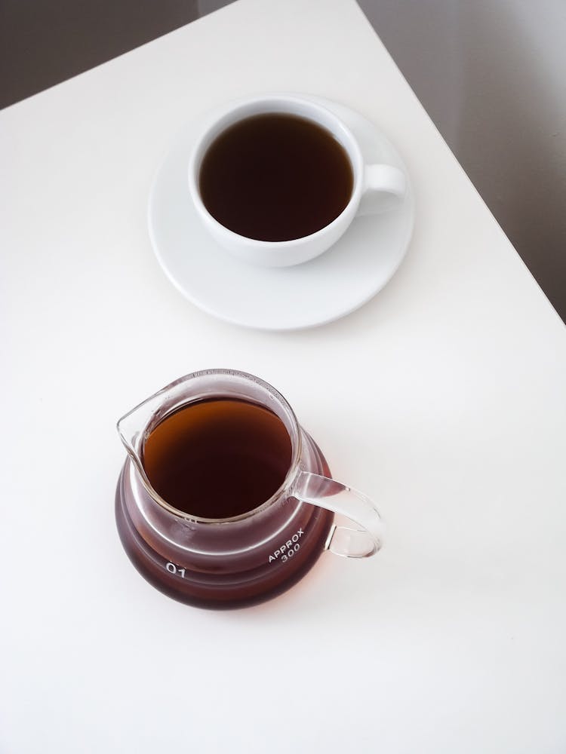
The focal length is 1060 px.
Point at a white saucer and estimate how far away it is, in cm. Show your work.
Position in the image: (278, 285)
Edge pixels: (155, 251), (404, 249)
Span in pixels = sqrt((404 - 155)^2 + (251 - 249)^2) = 249 px
Actual span: about 14.1 cm
Depth = focal length * actual span / span in pixels = 1060 * 14.1 / 249 = 60.0 cm
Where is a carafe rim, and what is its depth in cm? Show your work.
Position in the image: (157, 418)
Edge pixels: (116, 427), (300, 445)
Span in pixels = sqrt((300 - 116)^2 + (445 - 427)^2) = 185 px
Actual span: about 8.9 cm
Depth = focal length * actual span / span in pixels = 1060 * 8.9 / 185 = 51.0 cm
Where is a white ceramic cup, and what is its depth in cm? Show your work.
Position in the image: (309, 246)
Edge pixels: (189, 165), (401, 200)
Span in pixels = sqrt((401 - 189)^2 + (200 - 165)^2) = 215 px
Actual span: about 11.8 cm
Depth = focal length * actual span / span in pixels = 1060 * 11.8 / 215 = 58.2 cm
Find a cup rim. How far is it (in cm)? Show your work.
Position in the image: (247, 111)
Edge pixels: (192, 154), (362, 172)
Span in pixels = sqrt((362 - 192)^2 + (172 - 154)^2) = 171 px
Actual span: about 9.5 cm
Depth = focal length * actual span / span in pixels = 1060 * 9.5 / 171 = 58.9 cm
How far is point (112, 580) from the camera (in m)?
0.558
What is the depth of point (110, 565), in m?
0.560
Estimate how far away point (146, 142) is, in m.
0.655
